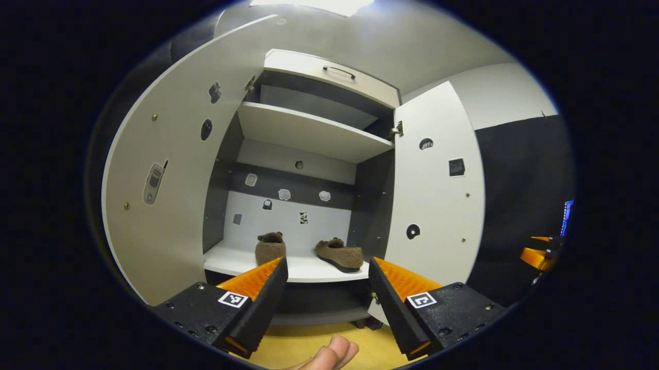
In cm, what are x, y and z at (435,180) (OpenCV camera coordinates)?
(22.2, -1.7, 29.4)

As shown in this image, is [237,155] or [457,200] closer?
[457,200]

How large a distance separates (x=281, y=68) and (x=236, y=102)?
22.1 cm

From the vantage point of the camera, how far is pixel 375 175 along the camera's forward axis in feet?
1.797

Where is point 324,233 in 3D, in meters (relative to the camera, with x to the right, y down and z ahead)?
(-0.019, 0.205, 0.631)

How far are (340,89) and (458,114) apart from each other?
0.366m

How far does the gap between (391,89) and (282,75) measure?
0.401m

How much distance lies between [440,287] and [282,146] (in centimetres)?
65.6

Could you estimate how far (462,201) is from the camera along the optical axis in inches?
8.79

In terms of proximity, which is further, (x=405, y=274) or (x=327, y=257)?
(x=327, y=257)

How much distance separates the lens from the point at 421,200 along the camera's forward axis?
1.052ft

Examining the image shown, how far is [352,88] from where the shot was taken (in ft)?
1.418

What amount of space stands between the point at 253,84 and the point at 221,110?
7.51 inches

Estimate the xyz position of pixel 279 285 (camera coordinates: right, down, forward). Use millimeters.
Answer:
(-41, 92, 109)

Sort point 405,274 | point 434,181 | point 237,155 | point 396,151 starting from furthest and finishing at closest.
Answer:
point 237,155 > point 396,151 > point 434,181 > point 405,274

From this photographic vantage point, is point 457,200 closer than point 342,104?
Yes

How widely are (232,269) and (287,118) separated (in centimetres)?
45.2

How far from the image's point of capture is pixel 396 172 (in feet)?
1.377

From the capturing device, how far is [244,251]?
1.443 feet

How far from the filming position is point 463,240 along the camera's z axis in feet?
0.666

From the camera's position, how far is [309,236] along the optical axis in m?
0.611

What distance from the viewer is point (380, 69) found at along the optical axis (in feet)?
4.648

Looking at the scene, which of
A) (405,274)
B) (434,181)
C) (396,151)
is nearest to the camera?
(405,274)
